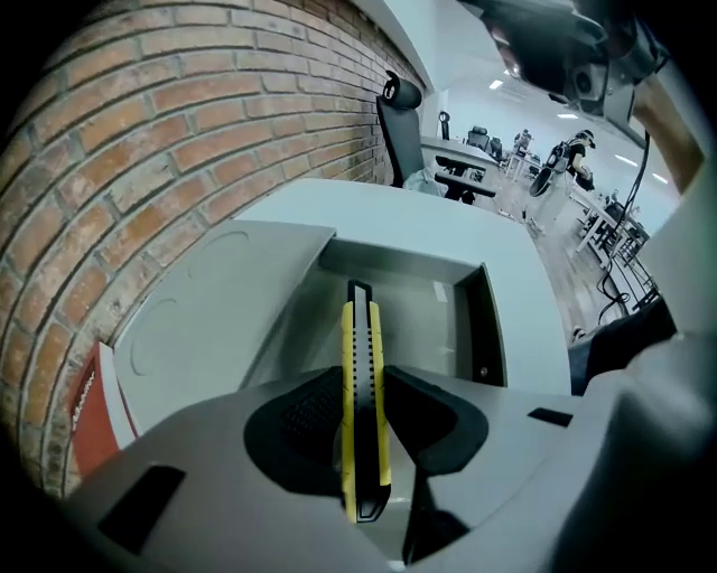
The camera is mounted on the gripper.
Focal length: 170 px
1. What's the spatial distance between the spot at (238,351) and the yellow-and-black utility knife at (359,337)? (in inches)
About 3.0 in.
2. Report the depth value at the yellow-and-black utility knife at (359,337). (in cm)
10.7 cm.
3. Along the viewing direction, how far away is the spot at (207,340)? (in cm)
8.9 cm.
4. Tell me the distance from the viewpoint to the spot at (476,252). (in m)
The depth is 0.204 m.
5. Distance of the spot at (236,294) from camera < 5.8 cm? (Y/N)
N
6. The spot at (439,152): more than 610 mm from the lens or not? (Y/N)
Y
